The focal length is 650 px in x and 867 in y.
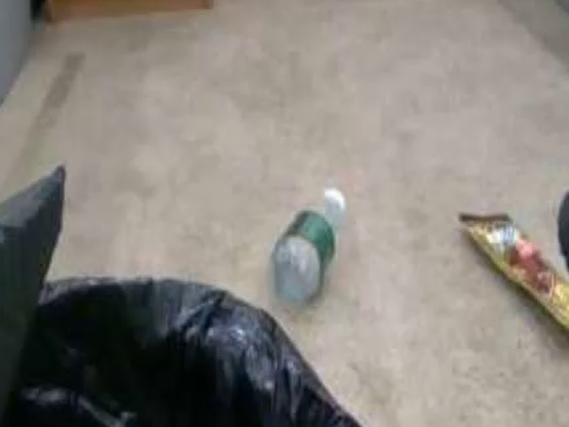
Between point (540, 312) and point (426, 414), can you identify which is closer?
point (426, 414)

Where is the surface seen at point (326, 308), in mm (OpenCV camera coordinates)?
(49, 81, 746)

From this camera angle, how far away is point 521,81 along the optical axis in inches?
46.67

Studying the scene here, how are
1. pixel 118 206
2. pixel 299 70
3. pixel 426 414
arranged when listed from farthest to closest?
1. pixel 299 70
2. pixel 118 206
3. pixel 426 414

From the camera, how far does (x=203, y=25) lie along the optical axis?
1.496m

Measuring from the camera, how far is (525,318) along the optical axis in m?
0.725

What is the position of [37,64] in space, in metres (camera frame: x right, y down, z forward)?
(-0.520, -0.237, 1.347)

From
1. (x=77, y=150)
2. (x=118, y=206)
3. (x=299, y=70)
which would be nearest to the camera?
(x=118, y=206)

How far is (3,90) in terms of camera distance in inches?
47.19

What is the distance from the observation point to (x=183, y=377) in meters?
0.283

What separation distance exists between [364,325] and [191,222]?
279 millimetres

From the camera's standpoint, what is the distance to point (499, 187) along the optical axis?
3.044 feet

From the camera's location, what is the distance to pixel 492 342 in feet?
2.289

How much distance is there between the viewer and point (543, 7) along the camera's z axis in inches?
58.51

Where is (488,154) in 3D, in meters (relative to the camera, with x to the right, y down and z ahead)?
(0.312, -0.068, 1.000)

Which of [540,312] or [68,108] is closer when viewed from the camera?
[540,312]

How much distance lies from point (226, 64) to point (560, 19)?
2.399 ft

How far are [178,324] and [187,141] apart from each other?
0.802 m

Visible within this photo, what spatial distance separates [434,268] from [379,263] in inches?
2.57

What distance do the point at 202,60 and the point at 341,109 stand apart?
346 mm

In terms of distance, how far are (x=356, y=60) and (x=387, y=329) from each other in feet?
2.172

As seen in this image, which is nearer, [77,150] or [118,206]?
[118,206]

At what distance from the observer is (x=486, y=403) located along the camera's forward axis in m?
0.636
